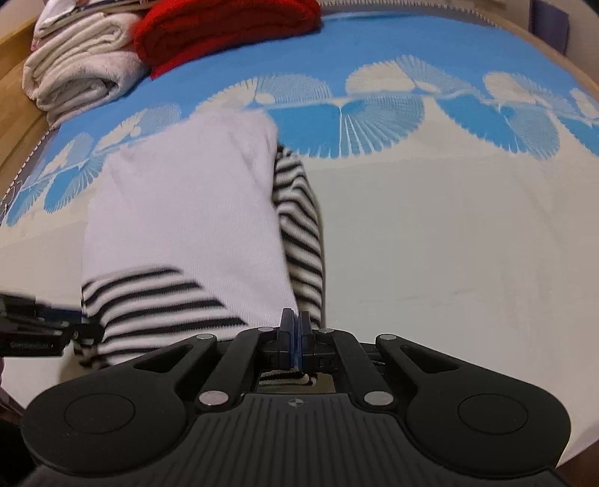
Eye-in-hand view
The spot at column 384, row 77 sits 43.7 centimeters from the camera.
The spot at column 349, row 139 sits 35.5 centimeters from the camera.
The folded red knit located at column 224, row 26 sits 60.1 centimeters from the camera.
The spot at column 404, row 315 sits 22.4 centimeters from the camera.
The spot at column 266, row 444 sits 4.3 centimeters from the camera.
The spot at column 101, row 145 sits 53.1 centimeters from the camera.
